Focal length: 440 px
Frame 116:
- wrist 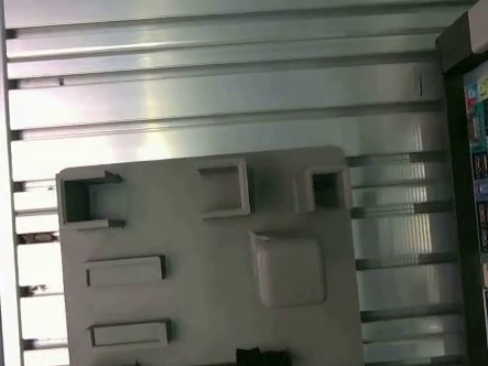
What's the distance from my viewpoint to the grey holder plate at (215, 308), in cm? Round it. 32
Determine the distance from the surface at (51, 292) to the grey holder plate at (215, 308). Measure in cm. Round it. 13
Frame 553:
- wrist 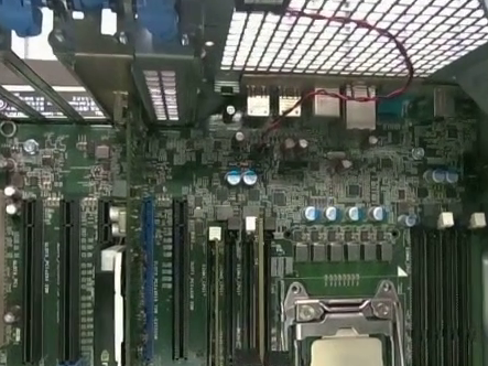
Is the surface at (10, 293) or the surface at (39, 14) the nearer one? surface at (39, 14)
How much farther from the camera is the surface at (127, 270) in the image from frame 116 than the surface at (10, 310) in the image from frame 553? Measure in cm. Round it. 8
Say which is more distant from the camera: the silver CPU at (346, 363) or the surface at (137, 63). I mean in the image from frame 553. silver CPU at (346, 363)
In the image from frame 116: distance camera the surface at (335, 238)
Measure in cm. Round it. 33
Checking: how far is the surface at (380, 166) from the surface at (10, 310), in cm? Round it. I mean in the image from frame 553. 23
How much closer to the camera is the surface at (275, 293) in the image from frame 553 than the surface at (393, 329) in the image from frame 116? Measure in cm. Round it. 8
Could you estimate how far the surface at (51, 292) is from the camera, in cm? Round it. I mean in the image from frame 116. 32
